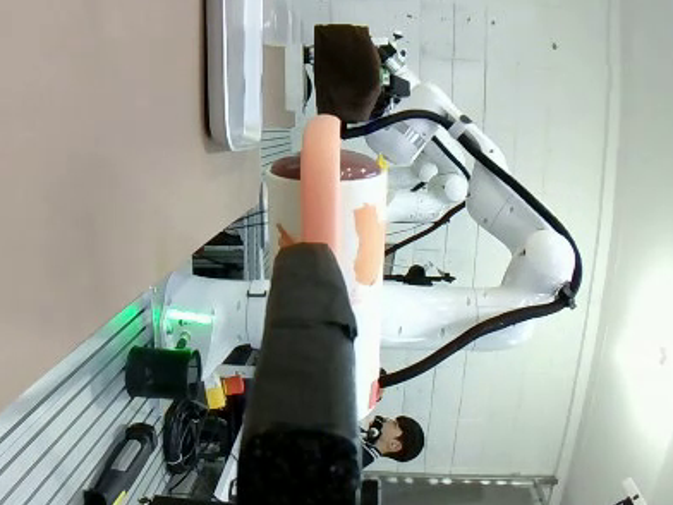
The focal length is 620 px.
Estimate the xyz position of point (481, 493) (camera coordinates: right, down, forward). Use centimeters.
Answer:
(107.1, 168.3, 414.0)

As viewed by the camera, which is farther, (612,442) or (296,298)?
(612,442)

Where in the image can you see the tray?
[234,23]

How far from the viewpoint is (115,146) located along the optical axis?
0.48 metres

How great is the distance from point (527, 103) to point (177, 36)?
3597 mm

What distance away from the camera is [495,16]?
148.80 inches

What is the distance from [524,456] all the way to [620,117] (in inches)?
95.76

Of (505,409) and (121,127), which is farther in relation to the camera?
(505,409)

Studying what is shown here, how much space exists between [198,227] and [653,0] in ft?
11.53

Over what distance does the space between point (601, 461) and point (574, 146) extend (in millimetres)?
1994

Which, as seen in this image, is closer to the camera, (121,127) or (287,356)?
(287,356)

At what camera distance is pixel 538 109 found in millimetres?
3857

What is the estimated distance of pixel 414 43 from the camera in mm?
3850

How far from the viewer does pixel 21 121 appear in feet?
1.09

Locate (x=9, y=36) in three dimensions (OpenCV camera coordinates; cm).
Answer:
(-18.3, -13.0, 31.1)

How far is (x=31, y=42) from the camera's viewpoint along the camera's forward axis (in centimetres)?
33.7

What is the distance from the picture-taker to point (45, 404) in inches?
24.74

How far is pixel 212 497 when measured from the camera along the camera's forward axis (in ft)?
3.70
